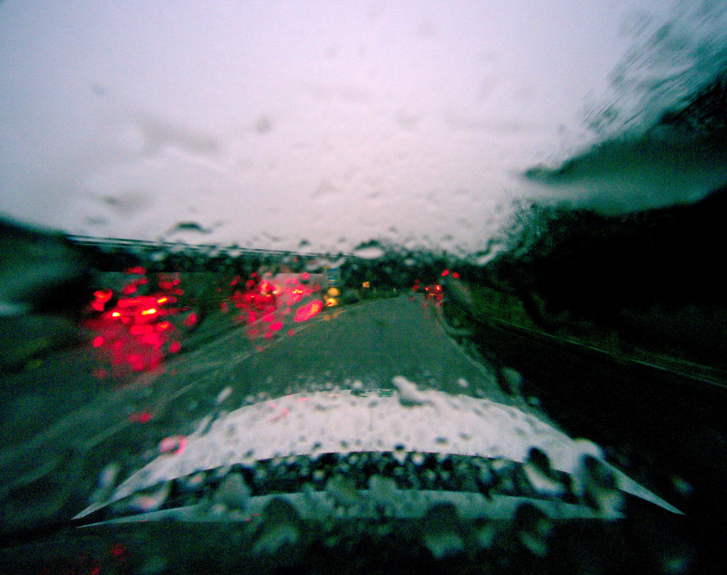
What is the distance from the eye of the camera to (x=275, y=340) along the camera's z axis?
25.1 feet

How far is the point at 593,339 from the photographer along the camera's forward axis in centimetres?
533

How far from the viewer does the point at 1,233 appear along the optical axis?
23283mm

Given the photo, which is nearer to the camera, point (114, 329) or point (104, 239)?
point (114, 329)

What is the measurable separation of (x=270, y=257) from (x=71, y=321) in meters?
28.9

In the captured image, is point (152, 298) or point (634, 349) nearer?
point (634, 349)

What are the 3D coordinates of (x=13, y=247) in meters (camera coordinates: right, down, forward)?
(-30.24, -3.25, 23.17)

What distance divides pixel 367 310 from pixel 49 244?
3036cm

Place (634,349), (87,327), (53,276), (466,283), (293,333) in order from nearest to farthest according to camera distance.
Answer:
1. (634,349)
2. (293,333)
3. (87,327)
4. (466,283)
5. (53,276)

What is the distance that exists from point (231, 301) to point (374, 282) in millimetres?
12445

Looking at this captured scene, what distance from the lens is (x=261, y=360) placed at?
5705 millimetres

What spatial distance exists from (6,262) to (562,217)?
148ft

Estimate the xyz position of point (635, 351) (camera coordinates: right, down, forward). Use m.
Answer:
(4.34, 1.06, 4.43)

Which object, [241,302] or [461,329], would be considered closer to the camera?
[461,329]

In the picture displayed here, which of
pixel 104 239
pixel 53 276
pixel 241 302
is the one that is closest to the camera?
pixel 241 302

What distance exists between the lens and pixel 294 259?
43628mm

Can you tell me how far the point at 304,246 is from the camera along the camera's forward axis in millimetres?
40614

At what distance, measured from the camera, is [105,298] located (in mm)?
11289

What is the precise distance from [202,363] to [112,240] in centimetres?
3355

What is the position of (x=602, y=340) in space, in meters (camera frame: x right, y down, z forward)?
(4.51, 1.03, 5.23)

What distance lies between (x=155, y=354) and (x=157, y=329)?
7096mm

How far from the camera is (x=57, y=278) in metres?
36.8

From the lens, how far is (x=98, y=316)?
11390 millimetres
